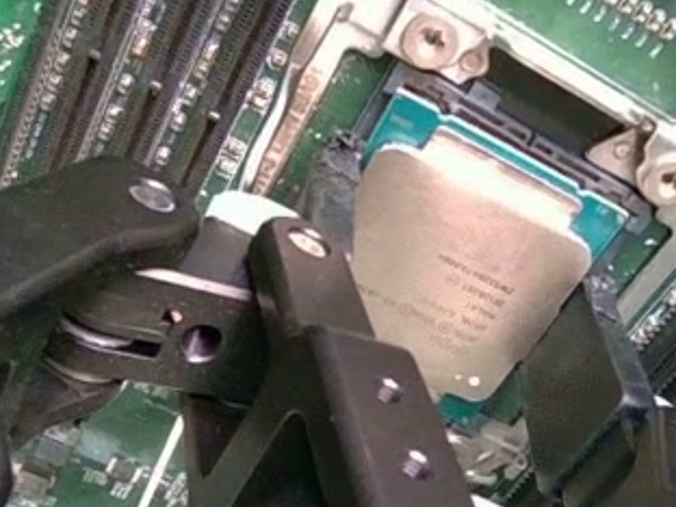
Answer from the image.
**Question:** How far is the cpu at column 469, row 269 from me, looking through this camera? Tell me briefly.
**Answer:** 5.8 inches from the camera.

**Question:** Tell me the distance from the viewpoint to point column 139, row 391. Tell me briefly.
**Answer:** About 6.9 inches.

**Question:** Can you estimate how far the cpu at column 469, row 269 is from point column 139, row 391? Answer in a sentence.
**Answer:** My estimate is 2.9 inches.

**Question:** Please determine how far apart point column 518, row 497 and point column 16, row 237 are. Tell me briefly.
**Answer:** Straight line: 5.1 inches.

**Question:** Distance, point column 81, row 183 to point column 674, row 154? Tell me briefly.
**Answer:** Roughly 3.6 inches in a straight line.

